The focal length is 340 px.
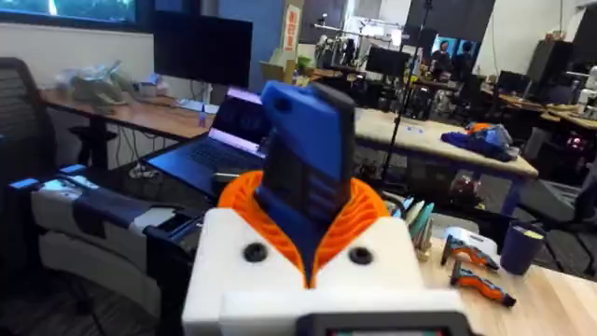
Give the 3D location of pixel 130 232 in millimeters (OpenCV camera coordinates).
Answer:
(-198, 81, 393)

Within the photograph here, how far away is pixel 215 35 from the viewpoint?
1885 millimetres

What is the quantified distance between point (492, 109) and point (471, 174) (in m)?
3.302

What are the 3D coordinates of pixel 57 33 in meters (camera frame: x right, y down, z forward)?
(-1.535, -0.814, 2.134)

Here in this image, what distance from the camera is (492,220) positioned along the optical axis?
1984mm

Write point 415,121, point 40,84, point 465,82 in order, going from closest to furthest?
1. point 40,84
2. point 415,121
3. point 465,82

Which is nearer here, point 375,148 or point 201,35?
point 201,35

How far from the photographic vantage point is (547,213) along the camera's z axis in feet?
7.581

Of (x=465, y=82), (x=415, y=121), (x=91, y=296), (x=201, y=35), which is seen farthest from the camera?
(x=465, y=82)

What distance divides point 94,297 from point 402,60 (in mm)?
4943

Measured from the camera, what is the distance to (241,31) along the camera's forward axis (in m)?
1.820

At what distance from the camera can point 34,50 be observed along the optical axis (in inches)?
79.92

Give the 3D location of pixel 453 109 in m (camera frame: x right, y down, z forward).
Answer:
(2.648, -0.934, 5.977)

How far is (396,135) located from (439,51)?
13.935 feet

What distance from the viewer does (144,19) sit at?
2.795 metres

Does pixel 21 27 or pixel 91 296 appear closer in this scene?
pixel 91 296

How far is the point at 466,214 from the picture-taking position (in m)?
2.003

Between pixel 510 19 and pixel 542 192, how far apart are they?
450.4 cm

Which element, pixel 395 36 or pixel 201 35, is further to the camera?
pixel 395 36

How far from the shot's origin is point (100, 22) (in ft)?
7.917

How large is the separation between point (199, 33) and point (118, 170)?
1528 mm

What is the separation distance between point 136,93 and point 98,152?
44.9 cm

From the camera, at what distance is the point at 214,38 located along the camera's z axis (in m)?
1.896
